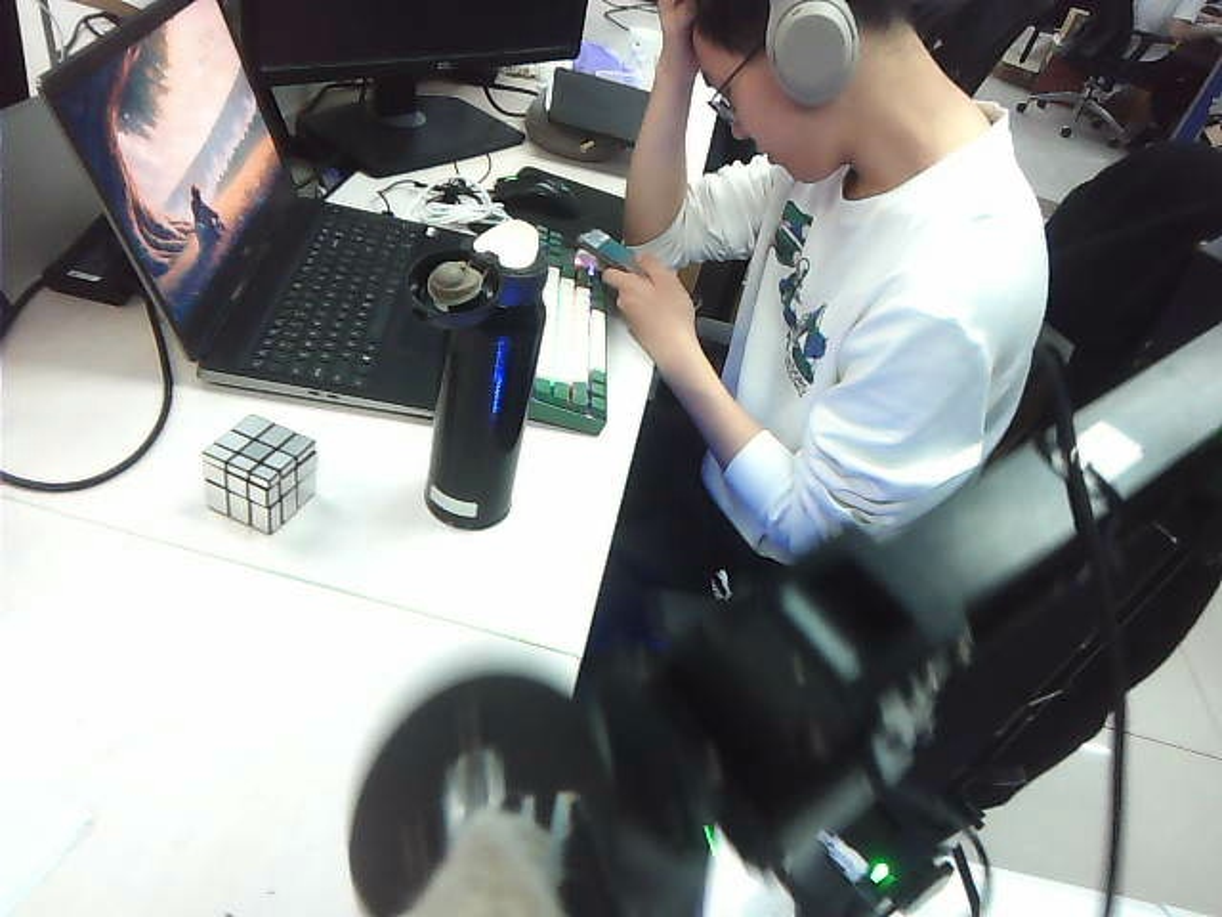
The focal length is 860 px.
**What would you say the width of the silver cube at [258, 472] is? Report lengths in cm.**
Roughly 8.9 cm

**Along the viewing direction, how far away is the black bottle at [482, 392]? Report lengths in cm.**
Roughly 65.0 cm

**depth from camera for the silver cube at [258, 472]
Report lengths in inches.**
Roughly 25.2 in

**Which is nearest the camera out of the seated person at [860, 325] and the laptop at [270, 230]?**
The seated person

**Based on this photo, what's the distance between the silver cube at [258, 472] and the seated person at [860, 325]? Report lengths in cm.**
Roughly 55.5 cm

